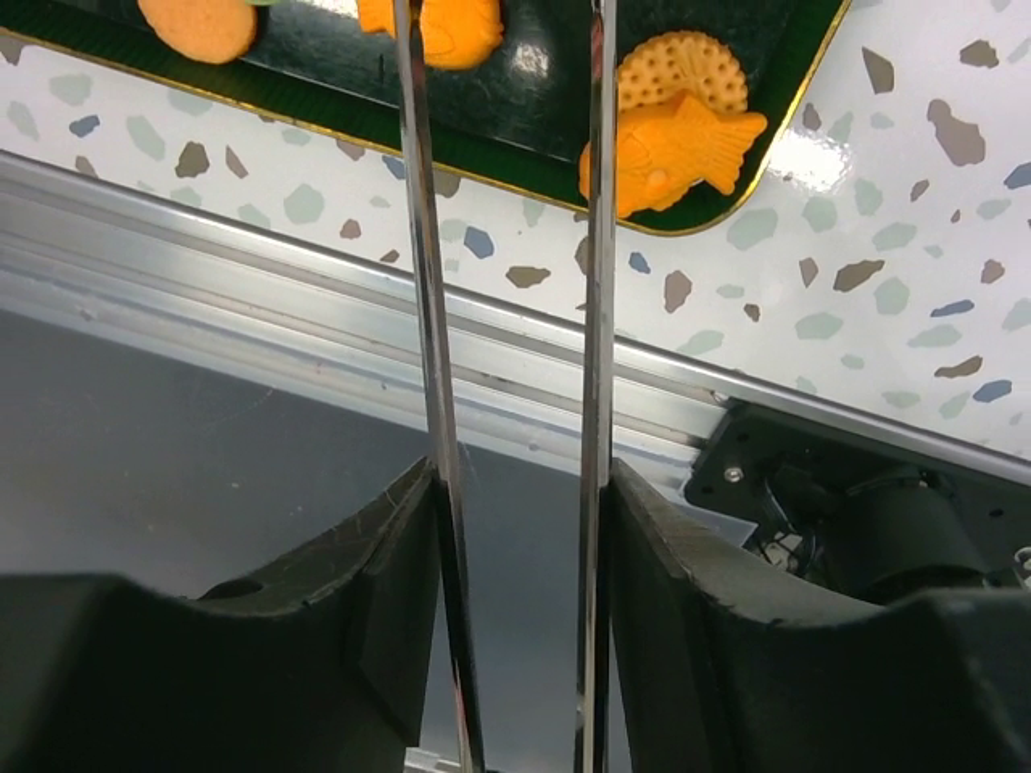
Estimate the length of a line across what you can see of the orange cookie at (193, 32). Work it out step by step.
Actual span ≈ 3.7 cm
Edge pixels: (157, 32), (256, 32)
Span in the image = 256 - 157 = 99 px
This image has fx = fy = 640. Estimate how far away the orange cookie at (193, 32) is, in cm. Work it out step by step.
Depth = focal length * actual span / span in the image = 640 * 3.7 / 99 = 23.9 cm
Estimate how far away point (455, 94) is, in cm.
23.7
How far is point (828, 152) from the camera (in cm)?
23.6
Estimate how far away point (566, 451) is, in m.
0.343
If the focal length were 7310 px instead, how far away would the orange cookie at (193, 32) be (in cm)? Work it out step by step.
Depth = focal length * actual span / span in the image = 7310 * 3.7 / 99 = 273.2 cm
